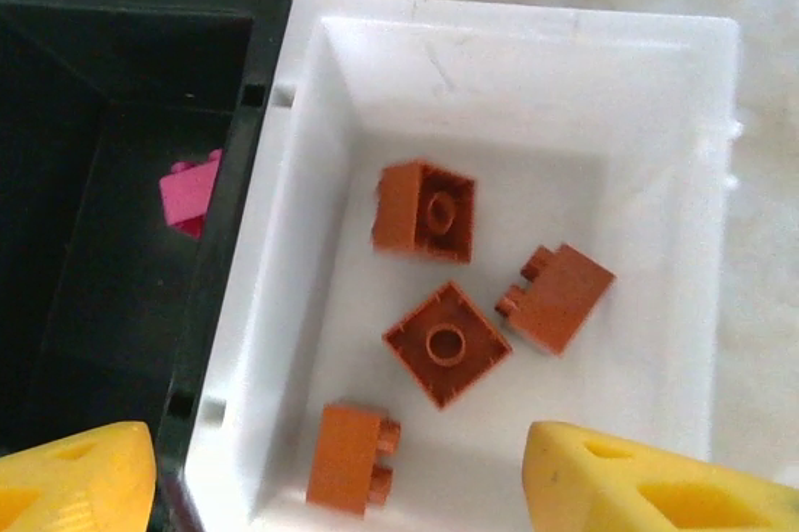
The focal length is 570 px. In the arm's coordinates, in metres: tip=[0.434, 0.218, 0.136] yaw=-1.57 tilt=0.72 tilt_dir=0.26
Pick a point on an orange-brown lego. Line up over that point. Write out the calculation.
Orange-brown lego: pixel (445, 342)
Where the gripper would land: (409, 411)
Gap right in the image ≈ 0.015 m
Gap up in the image ≈ 0.024 m
Image right, in the arm's axes = (cos(yaw), sin(yaw)) = (cos(-1.57), sin(-1.57)) = (0.001, -1.000)
Image up, in the arm's axes = (-sin(yaw), cos(yaw)) = (1.000, 0.001)
Move = gap right × image right + gap up × image up = 0.015 × (0.001, -1.000) + 0.024 × (1.000, 0.001) = (0.024, -0.015) m
Target = tip + move = (0.434, 0.218) + (0.024, -0.015) = (0.458, 0.203) m
Length of the move = √(0.024² + (-0.015)²) = 0.028 m
Lined up before moving (within 0.02 m)? 0.028 ≥ 0.02, so no
